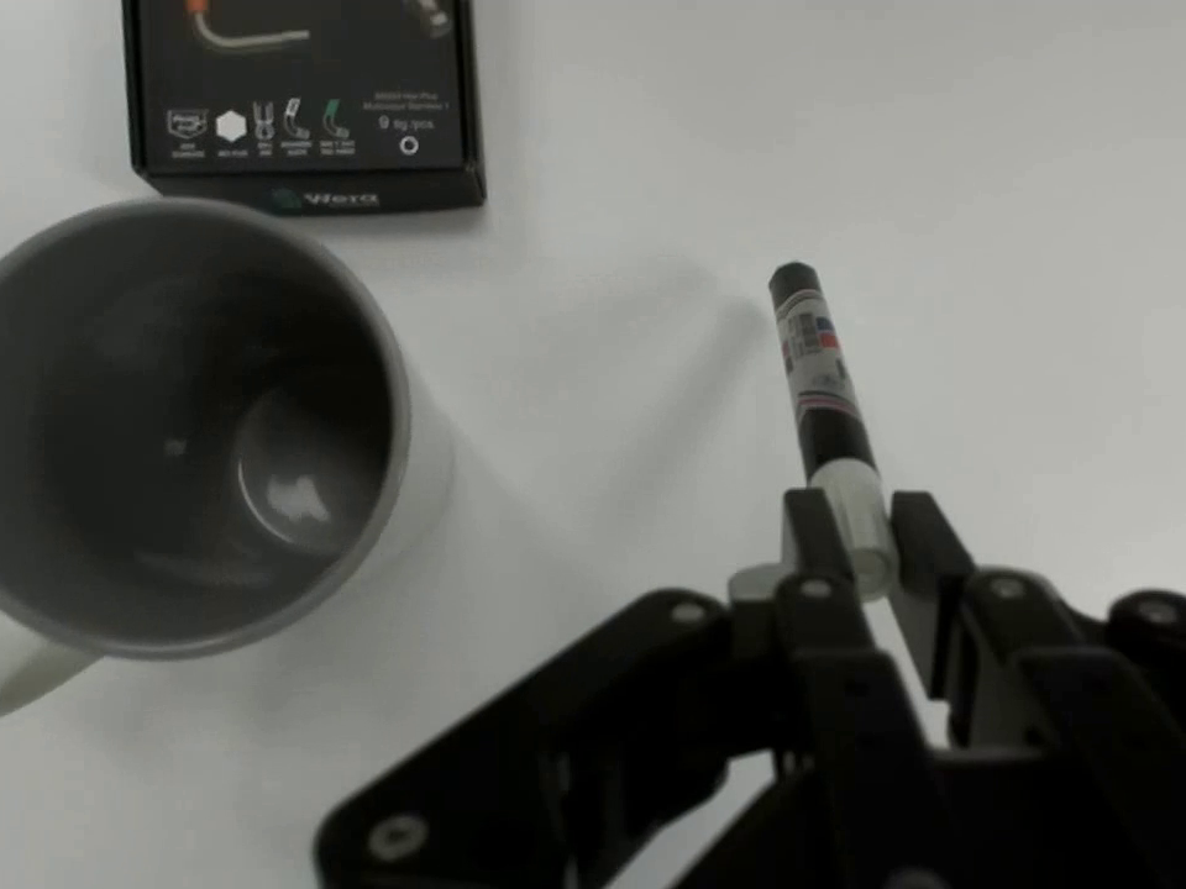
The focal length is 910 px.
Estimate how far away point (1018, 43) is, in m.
0.335
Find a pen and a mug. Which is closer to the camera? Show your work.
Pen: at (830, 427), depth ~ 19.5 cm
Mug: at (183, 440), depth ~ 23.2 cm
Depths: 19.5 < 23.2
Closer to the camera: pen
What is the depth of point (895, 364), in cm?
32.1
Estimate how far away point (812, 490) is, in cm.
16.6
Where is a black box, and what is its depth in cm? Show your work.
Position in the image: (304, 96)
Edge pixels: (129, 107), (477, 107)
Size in the image = 477 - 129 = 348 px
Real size ~ 9.7 cm
Distance = focal length * real size / size in the image = 910 * 9.7 / 348 = 25.4 cm
